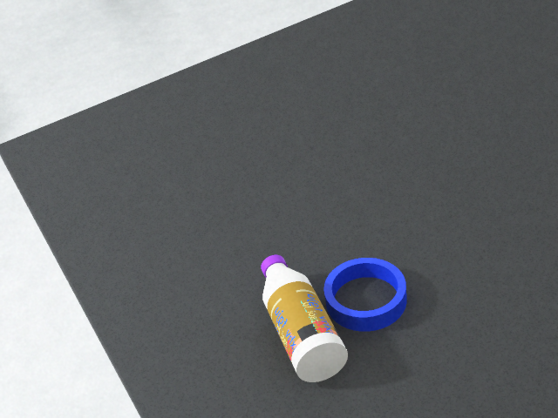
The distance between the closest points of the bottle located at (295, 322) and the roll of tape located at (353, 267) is 1.0 cm.
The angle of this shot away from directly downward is 50 deg.
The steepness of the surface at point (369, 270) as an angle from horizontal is 90 deg.
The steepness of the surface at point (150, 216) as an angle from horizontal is 0 deg.
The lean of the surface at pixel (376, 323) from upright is 0 deg.
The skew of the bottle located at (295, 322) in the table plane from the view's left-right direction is 71 deg.
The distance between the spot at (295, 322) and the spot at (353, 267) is 13.3 cm.
